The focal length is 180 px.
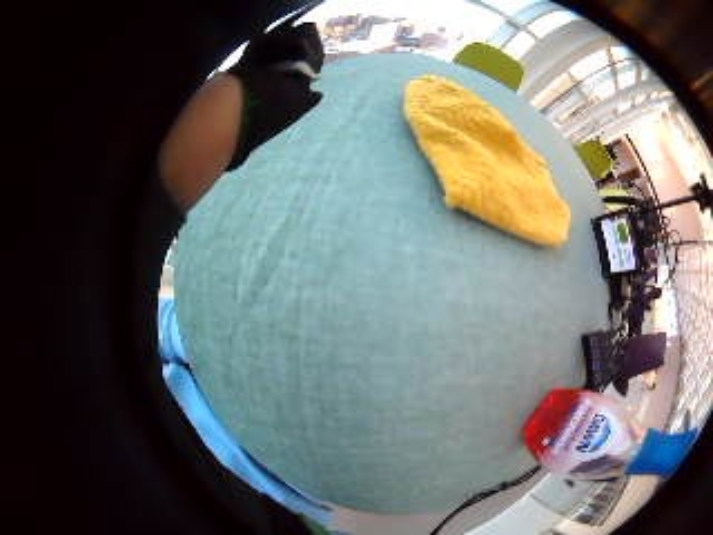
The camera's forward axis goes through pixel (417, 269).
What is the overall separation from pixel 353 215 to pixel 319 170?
2.10 inches

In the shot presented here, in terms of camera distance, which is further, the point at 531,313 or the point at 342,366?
the point at 531,313

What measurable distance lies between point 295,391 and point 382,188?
0.166m

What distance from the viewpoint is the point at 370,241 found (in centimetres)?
12.6

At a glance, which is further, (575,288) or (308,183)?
(575,288)

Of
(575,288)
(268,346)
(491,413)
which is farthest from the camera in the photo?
(575,288)

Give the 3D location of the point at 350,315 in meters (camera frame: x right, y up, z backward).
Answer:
(-0.046, -0.031, -0.117)

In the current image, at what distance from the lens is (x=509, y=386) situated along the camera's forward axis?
14.1 cm

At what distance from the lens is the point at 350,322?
0.116m

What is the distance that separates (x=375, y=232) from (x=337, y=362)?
0.096 meters

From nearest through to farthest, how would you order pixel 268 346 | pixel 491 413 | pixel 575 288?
pixel 268 346, pixel 491 413, pixel 575 288

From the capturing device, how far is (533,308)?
0.518 feet

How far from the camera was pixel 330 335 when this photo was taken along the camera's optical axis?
0.111 metres

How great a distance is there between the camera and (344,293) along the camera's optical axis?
0.386ft

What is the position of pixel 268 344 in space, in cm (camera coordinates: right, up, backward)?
(-10.4, -5.2, -9.1)

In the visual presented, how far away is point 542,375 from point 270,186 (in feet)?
1.082

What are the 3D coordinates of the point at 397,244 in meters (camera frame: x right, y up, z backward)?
(-0.015, 0.018, -0.130)

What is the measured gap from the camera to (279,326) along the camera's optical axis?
100mm

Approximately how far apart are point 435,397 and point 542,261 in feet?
0.540

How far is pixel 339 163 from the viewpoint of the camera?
0.412 feet

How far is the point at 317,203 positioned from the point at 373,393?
147 mm

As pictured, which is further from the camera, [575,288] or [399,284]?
[575,288]

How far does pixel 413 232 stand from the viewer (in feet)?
0.438
